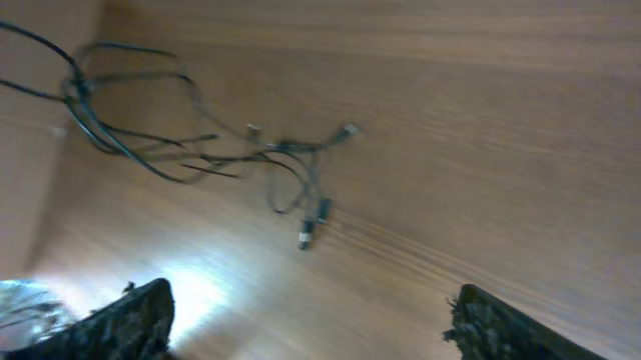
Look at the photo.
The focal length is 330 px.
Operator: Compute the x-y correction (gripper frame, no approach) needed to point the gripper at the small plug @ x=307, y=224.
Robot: The gripper should go 1.7 cm to the left and 19.1 cm down.
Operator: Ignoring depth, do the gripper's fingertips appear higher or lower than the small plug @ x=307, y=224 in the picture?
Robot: In the picture, the gripper's fingertips appear lower than the small plug @ x=307, y=224.
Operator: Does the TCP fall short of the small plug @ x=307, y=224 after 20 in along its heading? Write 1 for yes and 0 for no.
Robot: 0
